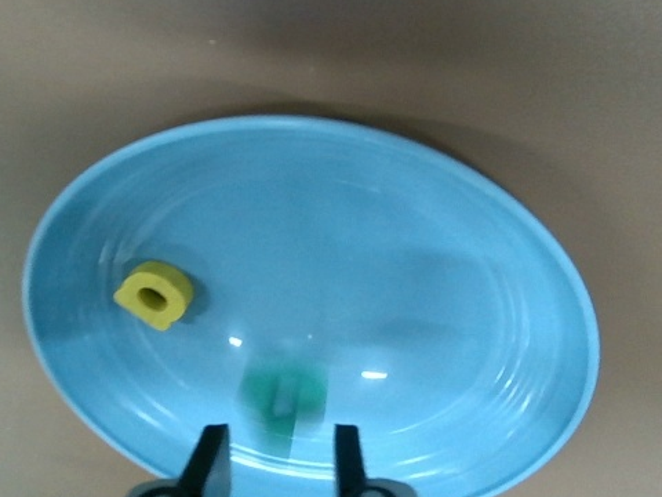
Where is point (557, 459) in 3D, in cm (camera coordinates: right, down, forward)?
(10.1, 9.4, 24.1)

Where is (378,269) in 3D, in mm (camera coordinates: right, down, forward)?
(16, 7, 182)

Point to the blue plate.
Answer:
(447, 262)

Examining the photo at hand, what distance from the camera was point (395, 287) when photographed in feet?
0.61

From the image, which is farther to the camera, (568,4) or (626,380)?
(626,380)

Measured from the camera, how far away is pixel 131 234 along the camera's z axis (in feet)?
0.59

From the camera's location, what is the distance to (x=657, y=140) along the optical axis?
0.15 m

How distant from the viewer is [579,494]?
25.5cm

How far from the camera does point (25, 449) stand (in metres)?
0.28

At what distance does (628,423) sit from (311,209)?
0.16 metres

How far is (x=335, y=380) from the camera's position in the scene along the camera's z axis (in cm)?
21.7

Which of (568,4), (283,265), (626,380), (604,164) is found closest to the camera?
(568,4)

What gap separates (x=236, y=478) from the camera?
0.24 meters

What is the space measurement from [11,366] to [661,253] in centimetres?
26.8

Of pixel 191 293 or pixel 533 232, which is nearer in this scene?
pixel 533 232

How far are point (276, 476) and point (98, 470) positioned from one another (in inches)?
4.41

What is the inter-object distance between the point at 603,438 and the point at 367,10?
199 mm

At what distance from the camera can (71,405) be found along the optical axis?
20.8 centimetres
